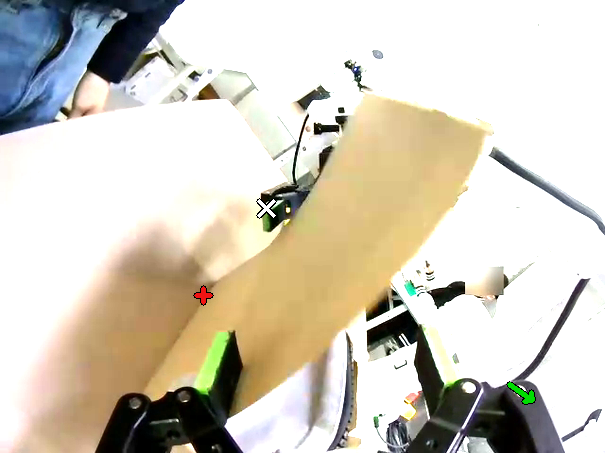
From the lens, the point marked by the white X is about 35 cm away.
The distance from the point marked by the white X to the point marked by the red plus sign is 11 cm.
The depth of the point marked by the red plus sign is 35 cm.
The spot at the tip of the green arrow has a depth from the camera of 8 cm.
